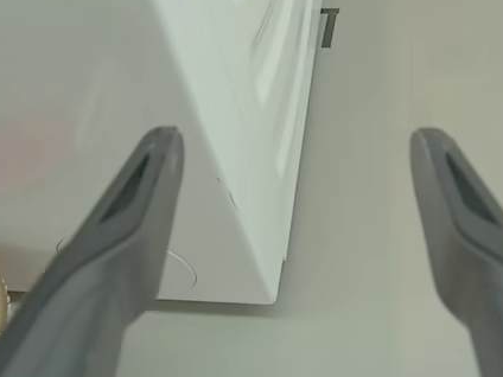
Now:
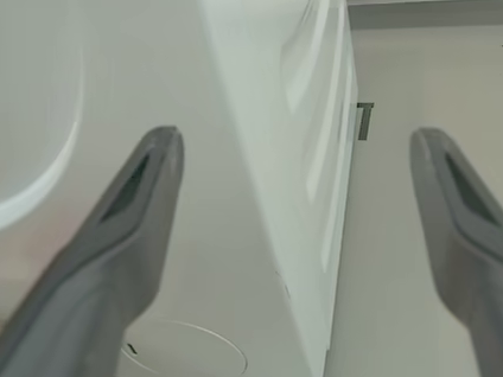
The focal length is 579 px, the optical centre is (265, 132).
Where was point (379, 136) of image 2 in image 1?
[344, 44]
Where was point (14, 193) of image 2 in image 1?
out of view
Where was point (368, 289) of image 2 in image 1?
[328, 201]
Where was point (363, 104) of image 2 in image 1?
[328, 10]
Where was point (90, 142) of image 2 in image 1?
out of view
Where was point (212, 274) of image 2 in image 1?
hidden
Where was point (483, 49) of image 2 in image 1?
out of view
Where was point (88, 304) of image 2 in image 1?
on the gripper
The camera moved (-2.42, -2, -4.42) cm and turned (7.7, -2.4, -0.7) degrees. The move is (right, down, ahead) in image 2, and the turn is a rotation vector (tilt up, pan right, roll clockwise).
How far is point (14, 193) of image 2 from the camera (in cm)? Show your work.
In image 1: out of view, so can't triangulate
Depth ~ 42.9 cm
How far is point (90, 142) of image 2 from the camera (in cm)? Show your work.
In image 1: out of view, so can't triangulate
Depth ~ 35.7 cm
